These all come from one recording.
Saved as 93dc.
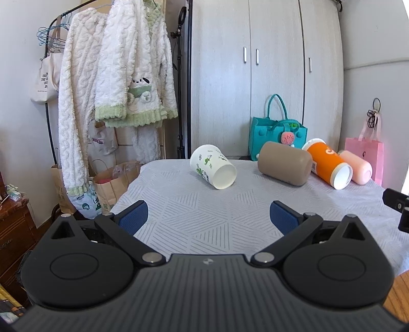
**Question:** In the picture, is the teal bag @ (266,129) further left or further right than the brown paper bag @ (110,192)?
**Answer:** Right.

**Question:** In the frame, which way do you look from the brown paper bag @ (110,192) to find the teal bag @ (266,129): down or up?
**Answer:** Up.

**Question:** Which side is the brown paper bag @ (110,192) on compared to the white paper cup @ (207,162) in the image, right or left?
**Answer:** Left.

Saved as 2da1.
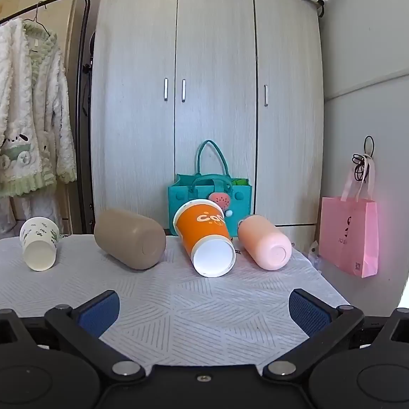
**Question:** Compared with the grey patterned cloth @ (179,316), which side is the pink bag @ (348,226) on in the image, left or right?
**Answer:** Right.

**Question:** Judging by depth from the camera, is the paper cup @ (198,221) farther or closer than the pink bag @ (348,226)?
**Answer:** Closer.

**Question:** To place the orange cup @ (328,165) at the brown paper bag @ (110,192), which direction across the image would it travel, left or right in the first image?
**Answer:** Left.

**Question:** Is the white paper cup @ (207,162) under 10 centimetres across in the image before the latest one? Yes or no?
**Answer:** Yes.

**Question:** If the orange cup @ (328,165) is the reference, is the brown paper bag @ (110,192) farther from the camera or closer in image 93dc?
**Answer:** Farther.

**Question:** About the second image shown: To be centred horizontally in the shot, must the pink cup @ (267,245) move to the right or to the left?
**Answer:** Left.

